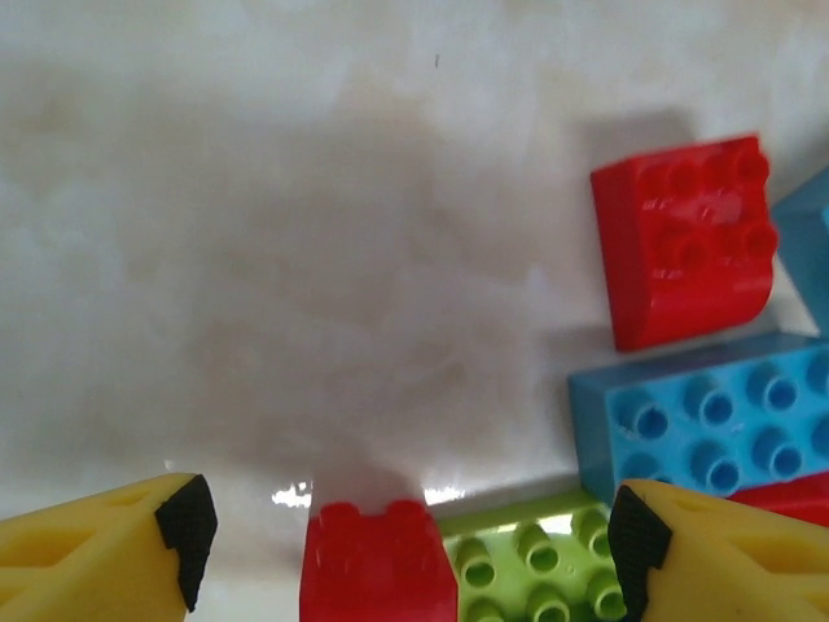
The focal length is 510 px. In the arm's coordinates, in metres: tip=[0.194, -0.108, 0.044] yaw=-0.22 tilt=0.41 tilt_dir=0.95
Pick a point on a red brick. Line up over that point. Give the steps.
Red brick: pixel (378, 570)
Going straight down, the gripper lands at: (387, 441)
Offset right in the image ≈ -0.004 m
Offset up in the image ≈ -0.022 m
Image right, in the arm's axes = (cos(yaw), sin(yaw)) = (cos(-0.22), sin(-0.22)) = (0.976, -0.218)
Image up, in the arm's axes = (-sin(yaw), cos(yaw)) = (0.218, 0.976)
Move = offset right · image right + offset up · image up = -0.004 · (0.976, -0.218) + (-0.022) · (0.218, 0.976) = (-0.009, -0.021) m
Target = tip + move = (0.194, -0.108) + (-0.009, -0.021) = (0.185, -0.129) m
Distance to move = √((-0.009)² + (-0.021)²) = 0.023 m
Lined up before moving (within 0.02 m)? 0.023 ≥ 0.02, so no
